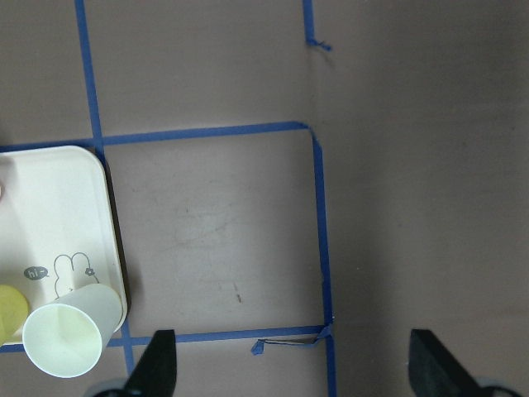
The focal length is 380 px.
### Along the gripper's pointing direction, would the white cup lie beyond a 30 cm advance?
No.

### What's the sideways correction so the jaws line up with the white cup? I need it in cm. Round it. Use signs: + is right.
-23

